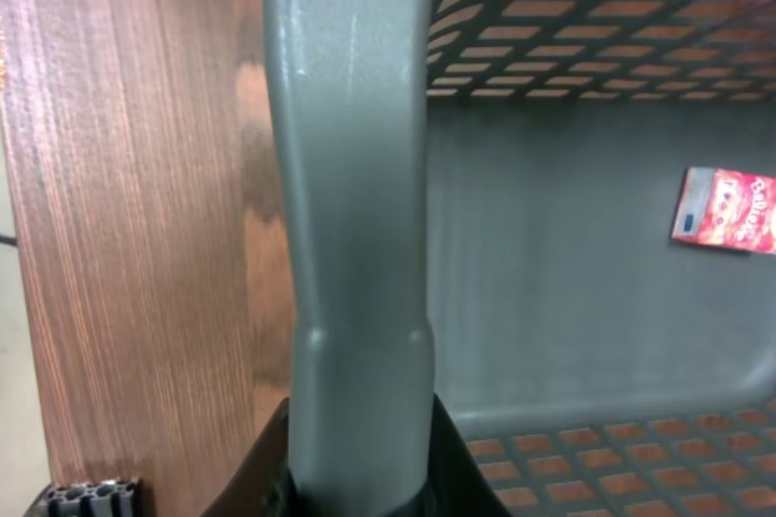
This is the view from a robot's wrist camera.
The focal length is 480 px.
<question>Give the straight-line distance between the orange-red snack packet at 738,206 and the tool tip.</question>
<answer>About 0.366 metres.</answer>
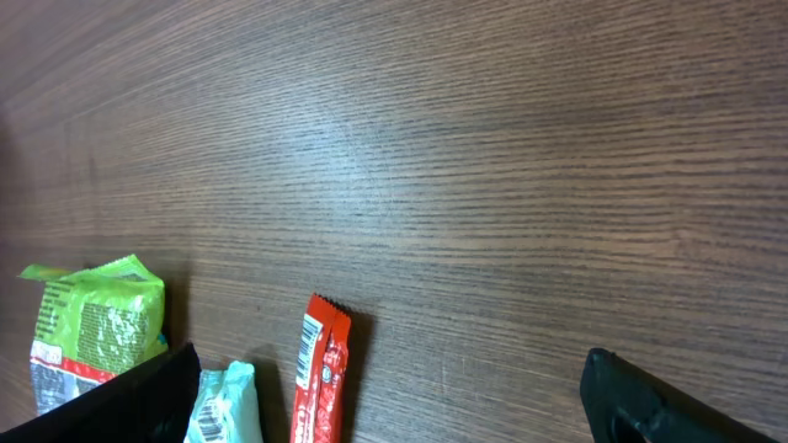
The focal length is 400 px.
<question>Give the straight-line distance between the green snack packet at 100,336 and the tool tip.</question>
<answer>About 0.237 metres.</answer>
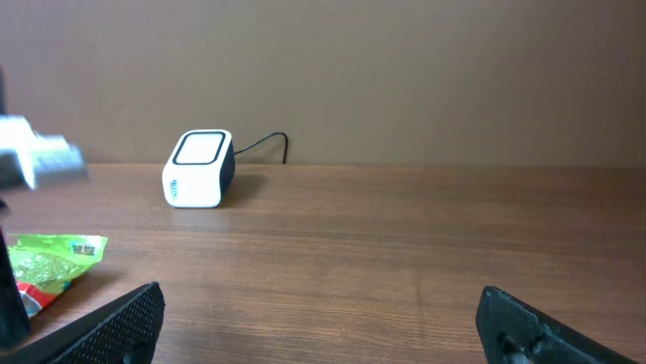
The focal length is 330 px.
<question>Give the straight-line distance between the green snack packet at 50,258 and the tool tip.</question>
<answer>About 0.385 metres.</answer>
